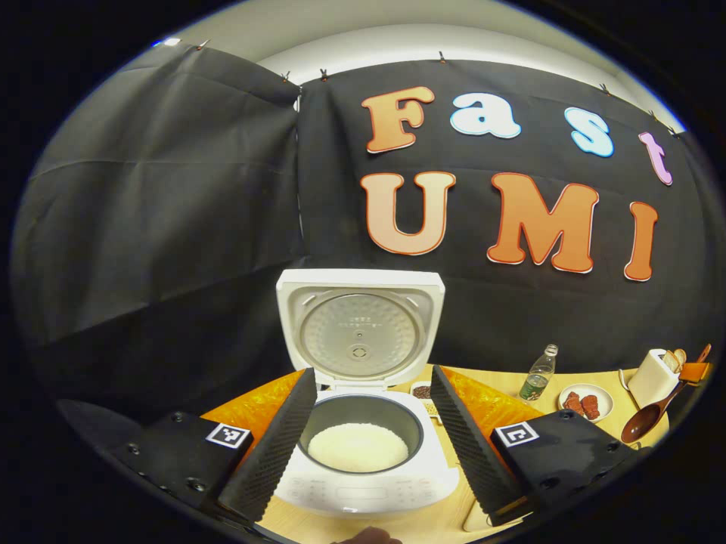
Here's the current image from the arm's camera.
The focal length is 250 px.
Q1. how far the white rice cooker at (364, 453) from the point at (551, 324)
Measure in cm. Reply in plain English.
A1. The Euclidean distance from the white rice cooker at (364, 453) to the point at (551, 324) measures 68.0 cm.

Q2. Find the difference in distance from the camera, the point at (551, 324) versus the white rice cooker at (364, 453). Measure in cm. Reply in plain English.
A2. From the camera, the point at (551, 324) is more distant than the white rice cooker at (364, 453) by 26.1 cm.

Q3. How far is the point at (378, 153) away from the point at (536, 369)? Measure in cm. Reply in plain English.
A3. The distance of the point at (378, 153) from the point at (536, 369) is about 90.5 cm.

